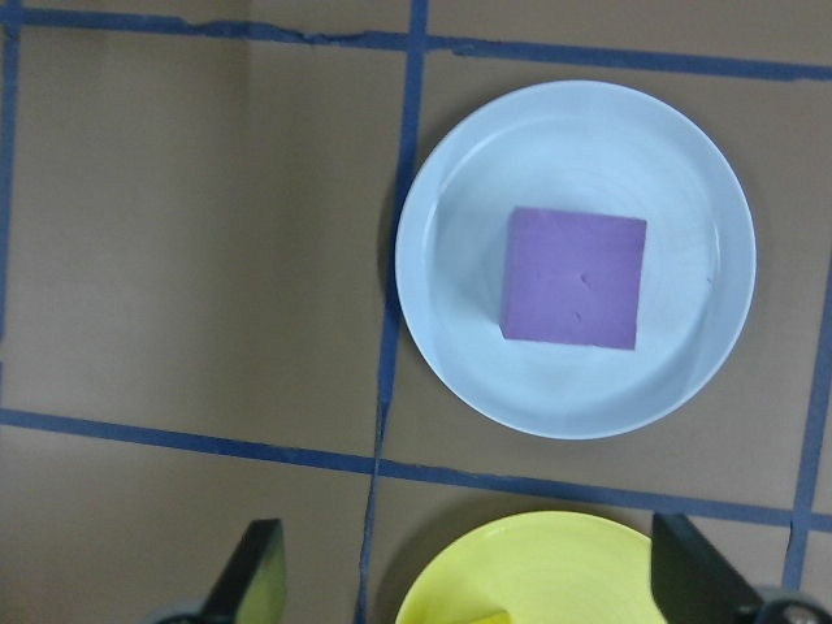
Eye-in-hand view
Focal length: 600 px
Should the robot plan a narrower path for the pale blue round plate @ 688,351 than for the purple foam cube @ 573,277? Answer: no
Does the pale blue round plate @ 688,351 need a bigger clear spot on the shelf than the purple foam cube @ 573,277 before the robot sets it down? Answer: yes
